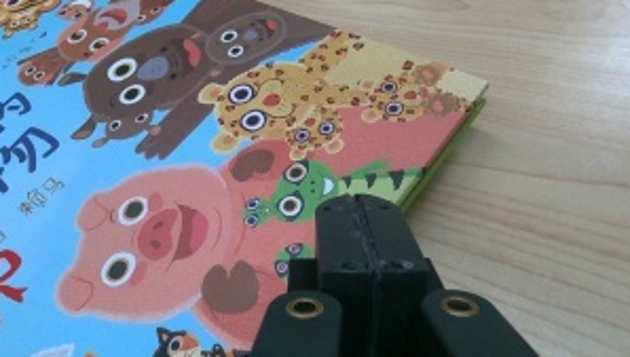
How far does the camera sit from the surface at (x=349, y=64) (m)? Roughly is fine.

roughly 0.15 m

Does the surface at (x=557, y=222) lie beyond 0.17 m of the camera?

nope

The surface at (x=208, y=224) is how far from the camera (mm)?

roughly 125 mm

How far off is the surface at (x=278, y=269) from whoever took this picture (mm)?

roughly 113 mm

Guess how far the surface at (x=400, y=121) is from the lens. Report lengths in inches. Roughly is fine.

roughly 5 in

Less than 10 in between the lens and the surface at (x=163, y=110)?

yep

